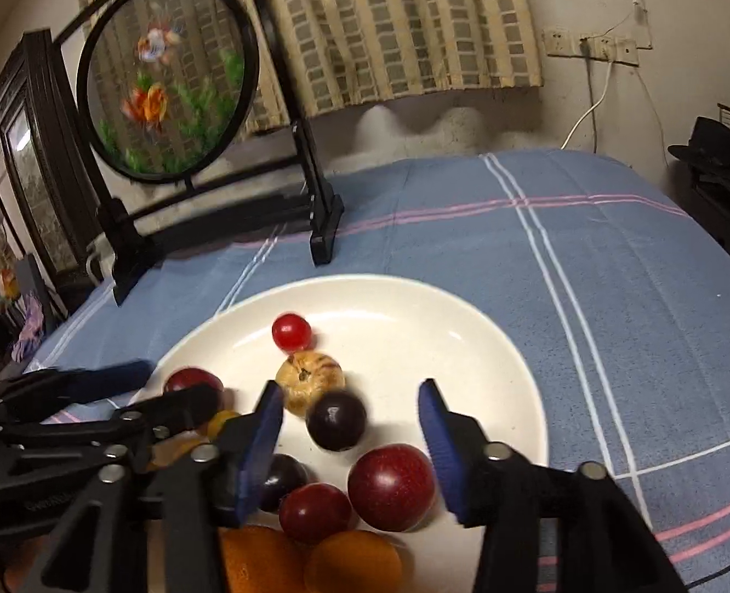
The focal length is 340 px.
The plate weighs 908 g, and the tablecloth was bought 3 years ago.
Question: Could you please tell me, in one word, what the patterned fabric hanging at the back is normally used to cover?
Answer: Window

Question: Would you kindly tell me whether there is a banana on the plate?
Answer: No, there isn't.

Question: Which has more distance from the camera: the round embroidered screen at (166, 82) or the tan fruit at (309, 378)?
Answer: round embroidered screen

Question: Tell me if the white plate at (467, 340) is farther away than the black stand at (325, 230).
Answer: no

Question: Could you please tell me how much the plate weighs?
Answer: 908 g

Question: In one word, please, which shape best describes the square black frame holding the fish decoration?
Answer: Round

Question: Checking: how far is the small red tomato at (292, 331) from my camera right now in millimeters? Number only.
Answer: 226

